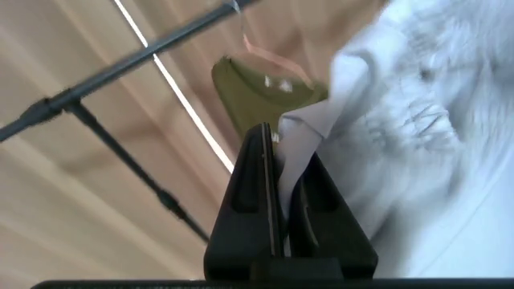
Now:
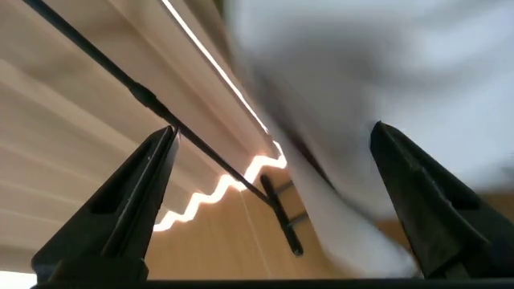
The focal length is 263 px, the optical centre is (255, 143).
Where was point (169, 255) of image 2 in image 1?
out of view
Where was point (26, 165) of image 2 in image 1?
[28, 250]
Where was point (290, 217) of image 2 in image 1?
out of view
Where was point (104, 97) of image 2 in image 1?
[122, 188]
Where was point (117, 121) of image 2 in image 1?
[129, 209]
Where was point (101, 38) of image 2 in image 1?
[132, 139]
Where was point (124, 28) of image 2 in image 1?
[154, 132]
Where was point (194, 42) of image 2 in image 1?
[213, 146]
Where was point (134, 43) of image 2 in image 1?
[160, 144]
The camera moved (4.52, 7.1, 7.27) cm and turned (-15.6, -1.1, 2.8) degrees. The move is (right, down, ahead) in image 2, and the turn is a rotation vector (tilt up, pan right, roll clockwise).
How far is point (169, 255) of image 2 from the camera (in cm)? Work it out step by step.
In image 1: out of view, so can't triangulate
Depth ≈ 132.1 cm
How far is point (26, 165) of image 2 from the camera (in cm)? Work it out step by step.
In image 1: (28, 250)
Lens distortion: small
Corrected for the turn = (28, 250) rotated by (15.6, 1.1, -2.8) degrees = (56, 182)
Parallax in x = 56 - 26 = 30 px
Pixels from centre = 56 - 255 = -199 px
Depth = (focal length · move right - pixels from centre · move ahead) / parallax = (263 · 4.52 - (-199) · 7.27) / 30 = (1188.76 - (-1446.73)) / 30 = 2635.49 / 30 = 87.8 cm
